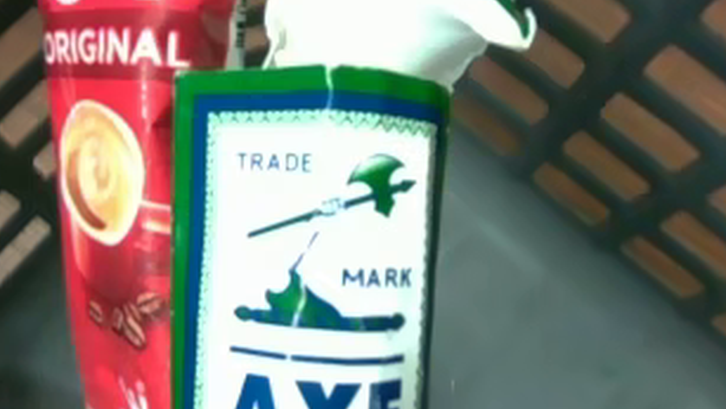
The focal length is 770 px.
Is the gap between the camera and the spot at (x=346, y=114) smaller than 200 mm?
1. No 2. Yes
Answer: 2
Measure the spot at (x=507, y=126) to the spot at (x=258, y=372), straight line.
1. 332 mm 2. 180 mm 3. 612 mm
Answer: 2
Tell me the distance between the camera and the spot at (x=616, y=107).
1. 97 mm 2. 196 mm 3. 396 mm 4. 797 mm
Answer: 2
